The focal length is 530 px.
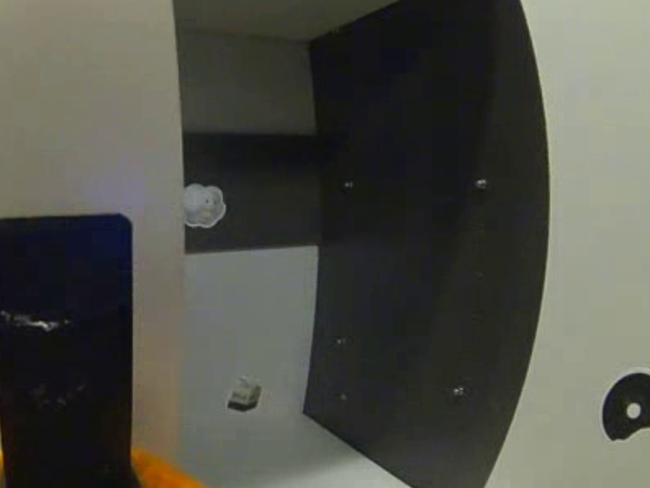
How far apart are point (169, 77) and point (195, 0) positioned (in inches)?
10.85

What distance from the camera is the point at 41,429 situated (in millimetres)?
89

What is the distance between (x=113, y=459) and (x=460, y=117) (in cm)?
33.5

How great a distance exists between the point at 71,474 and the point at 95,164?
0.295 ft

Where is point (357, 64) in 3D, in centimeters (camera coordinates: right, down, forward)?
(4.2, -17.8, 46.0)

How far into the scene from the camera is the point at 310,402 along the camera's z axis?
0.57 m

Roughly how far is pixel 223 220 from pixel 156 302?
1.309ft

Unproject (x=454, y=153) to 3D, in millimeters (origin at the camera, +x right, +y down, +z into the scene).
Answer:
(99, -69, 371)

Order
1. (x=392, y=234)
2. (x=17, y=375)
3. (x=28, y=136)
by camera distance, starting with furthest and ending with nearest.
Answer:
(x=392, y=234)
(x=28, y=136)
(x=17, y=375)

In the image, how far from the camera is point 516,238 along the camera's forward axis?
1.084ft

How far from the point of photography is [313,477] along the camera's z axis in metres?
0.42

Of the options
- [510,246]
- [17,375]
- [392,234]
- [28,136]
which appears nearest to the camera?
[17,375]

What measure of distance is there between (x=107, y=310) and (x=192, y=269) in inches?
17.20

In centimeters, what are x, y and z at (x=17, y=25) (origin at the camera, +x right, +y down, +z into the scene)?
(-7.7, -6.9, 11.2)

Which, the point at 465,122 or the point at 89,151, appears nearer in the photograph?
the point at 89,151

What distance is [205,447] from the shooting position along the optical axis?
0.47 meters

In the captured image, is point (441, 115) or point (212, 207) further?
point (212, 207)

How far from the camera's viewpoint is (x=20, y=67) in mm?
114

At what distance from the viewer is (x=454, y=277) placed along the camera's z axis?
381mm

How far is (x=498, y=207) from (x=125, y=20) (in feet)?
0.91

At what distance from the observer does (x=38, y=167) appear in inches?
4.70

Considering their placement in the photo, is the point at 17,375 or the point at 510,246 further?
the point at 510,246

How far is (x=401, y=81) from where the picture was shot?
40.9 cm
